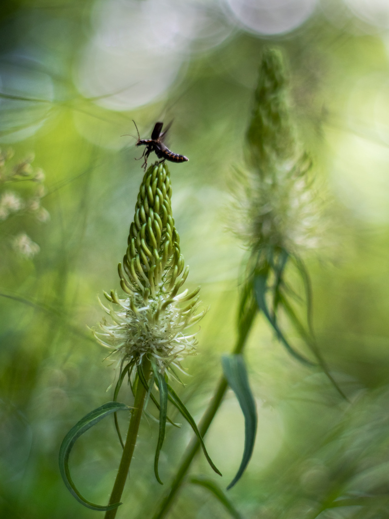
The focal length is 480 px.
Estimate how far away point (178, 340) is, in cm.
14.8
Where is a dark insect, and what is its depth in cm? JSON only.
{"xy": [157, 146], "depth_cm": 14.9}
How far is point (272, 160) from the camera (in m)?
0.222
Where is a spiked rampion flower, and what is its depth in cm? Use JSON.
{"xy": [151, 285], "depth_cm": 14.3}
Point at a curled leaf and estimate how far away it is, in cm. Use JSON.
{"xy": [70, 443], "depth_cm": 11.9}
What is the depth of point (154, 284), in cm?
14.4
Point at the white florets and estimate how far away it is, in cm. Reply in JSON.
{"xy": [149, 330], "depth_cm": 14.4}
